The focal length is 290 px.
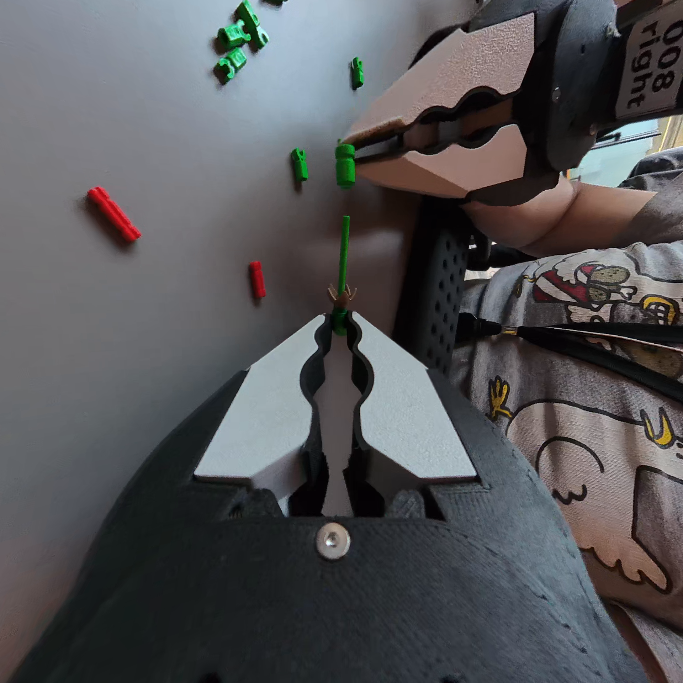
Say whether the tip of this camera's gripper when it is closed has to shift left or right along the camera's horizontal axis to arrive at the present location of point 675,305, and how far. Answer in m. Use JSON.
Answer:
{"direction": "right", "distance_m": 0.272}

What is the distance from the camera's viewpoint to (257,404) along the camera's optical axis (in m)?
0.08

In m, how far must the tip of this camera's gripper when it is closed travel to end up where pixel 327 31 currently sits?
0.16

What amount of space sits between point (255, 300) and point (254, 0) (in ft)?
0.42

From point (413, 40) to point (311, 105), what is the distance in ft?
0.57

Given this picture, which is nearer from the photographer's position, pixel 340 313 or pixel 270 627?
pixel 270 627

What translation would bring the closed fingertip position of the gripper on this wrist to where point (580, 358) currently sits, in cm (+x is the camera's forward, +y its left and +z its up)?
(9.5, -20.6, -2.9)

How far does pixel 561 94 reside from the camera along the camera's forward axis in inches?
5.58

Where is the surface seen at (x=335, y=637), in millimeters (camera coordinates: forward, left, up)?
(40, 1, -41)

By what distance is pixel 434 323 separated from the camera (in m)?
0.24

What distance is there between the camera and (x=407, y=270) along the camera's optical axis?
9.81 inches

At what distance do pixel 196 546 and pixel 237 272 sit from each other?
0.10 m

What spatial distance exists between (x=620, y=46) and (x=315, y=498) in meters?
0.29

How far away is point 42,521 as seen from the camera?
0.08 metres

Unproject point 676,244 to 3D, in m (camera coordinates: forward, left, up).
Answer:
(0.272, -0.317, 0.092)

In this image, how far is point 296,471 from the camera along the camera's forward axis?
7.0 centimetres

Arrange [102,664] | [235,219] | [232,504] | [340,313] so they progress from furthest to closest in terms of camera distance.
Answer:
[340,313] → [235,219] → [232,504] → [102,664]

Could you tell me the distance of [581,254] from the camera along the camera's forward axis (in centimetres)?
30.7

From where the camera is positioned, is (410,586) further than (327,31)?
No

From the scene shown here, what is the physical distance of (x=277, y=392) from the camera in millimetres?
87

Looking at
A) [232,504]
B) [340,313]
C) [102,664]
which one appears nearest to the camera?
[102,664]

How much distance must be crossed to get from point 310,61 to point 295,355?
15.9cm

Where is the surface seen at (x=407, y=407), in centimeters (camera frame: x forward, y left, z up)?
(8.1, -1.9, -1.9)

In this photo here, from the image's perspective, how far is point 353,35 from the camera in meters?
0.18

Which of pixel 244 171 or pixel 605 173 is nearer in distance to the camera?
pixel 244 171

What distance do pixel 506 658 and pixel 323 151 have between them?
7.68 inches

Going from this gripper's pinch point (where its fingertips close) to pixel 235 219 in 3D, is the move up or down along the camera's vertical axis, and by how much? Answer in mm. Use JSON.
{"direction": "up", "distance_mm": 37}
